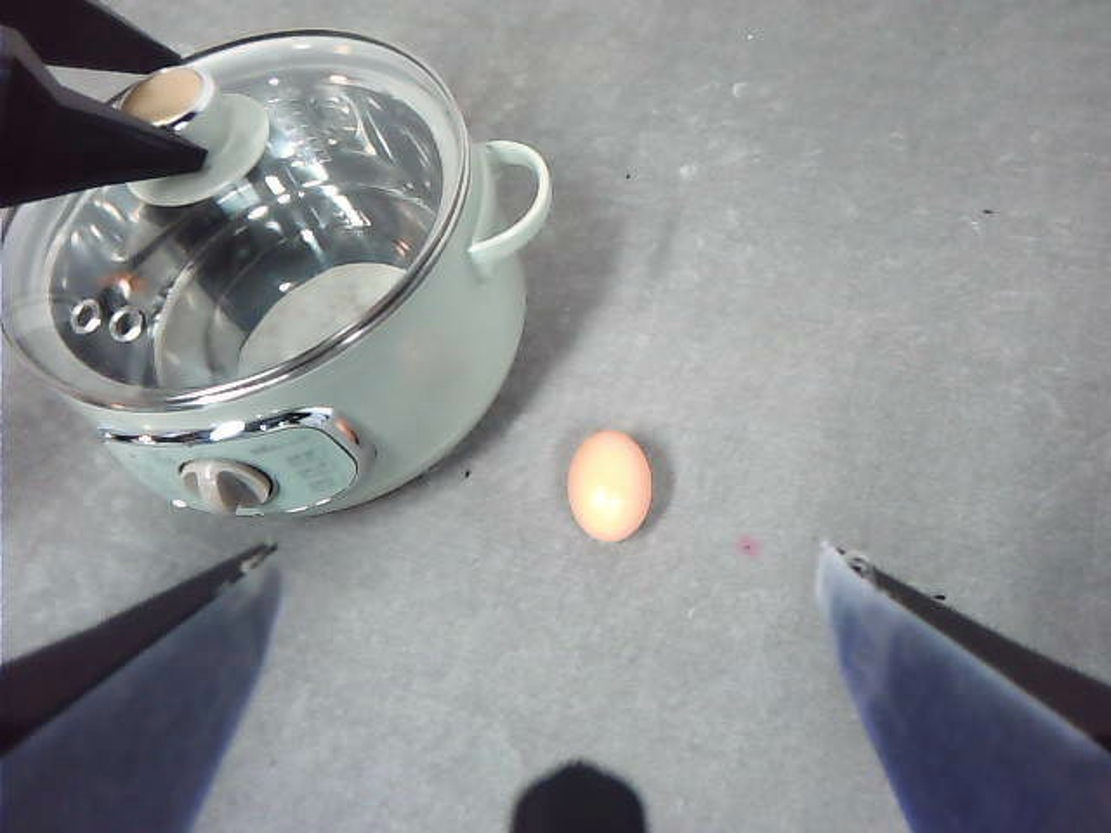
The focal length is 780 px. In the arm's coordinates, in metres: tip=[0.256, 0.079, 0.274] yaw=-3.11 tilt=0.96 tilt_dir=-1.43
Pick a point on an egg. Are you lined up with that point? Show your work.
Egg: at (608, 485)
Going straight down, the gripper lands at: (646, 789)
Error right in the picture ≈ -0.010 m
Error up in the picture ≈ 0.129 m
Picture right, in the arm's axes = (cos(yaw), sin(yaw)) = (cos(-3.11), sin(-3.11)) = (-1.000, -0.032)
Picture up, in the arm's axes = (-sin(yaw), cos(yaw)) = (0.032, -1.000)
Move = error right × picture right + error up × picture up = -0.010 × (-1.000, -0.032) + 0.129 × (0.032, -1.000) = (0.014, -0.129) m
Target = tip + move = (0.256, 0.079) + (0.014, -0.129) = (0.270, -0.050) m
Length of the move = √(0.014² + (-0.129)²) = 0.130 m
Lined up (within 0.02 m)? 0.130 ≥ 0.02, so no
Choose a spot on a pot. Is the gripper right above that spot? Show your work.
Pot: at (349, 372)
Going straight down, the gripper lands at: (646, 789)
Error right in the picture ≈ -0.115 m
Error up in the picture ≈ 0.149 m
Picture right, in the arm's axes = (cos(yaw), sin(yaw)) = (cos(-3.11), sin(-3.11)) = (-1.000, -0.032)
Picture up, in the arm's axes = (-sin(yaw), cos(yaw)) = (0.032, -1.000)
Move = error right × picture right + error up × picture up = -0.115 × (-1.000, -0.032) + 0.149 × (0.032, -1.000) = (0.120, -0.145) m
Target = tip + move = (0.256, 0.079) + (0.120, -0.145) = (0.376, -0.066) m
Length of the move = √(0.120² + (-0.145)²) = 0.188 m
Lined up (within 0.02 m)? 0.188 ≥ 0.02, so no
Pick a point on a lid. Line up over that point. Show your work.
Lid: at (245, 209)
Going straight down, the gripper lands at: (646, 789)
Error right in the picture ≈ -0.212 m
Error up in the picture ≈ 0.292 m
Picture right, in the arm's axes = (cos(yaw), sin(yaw)) = (cos(-3.11), sin(-3.11)) = (-1.000, -0.032)
Picture up, in the arm's axes = (-sin(yaw), cos(yaw)) = (0.032, -1.000)
Move = error right × picture right + error up × picture up = -0.212 × (-1.000, -0.032) + 0.292 × (0.032, -1.000) = (0.221, -0.285) m
Target = tip + move = (0.256, 0.079) + (0.221, -0.285) = (0.477, -0.206) m
Length of the move = √(0.221² + (-0.285)²) = 0.361 m
Lined up before moving (within 0.02 m)? 0.361 ≥ 0.02, so no
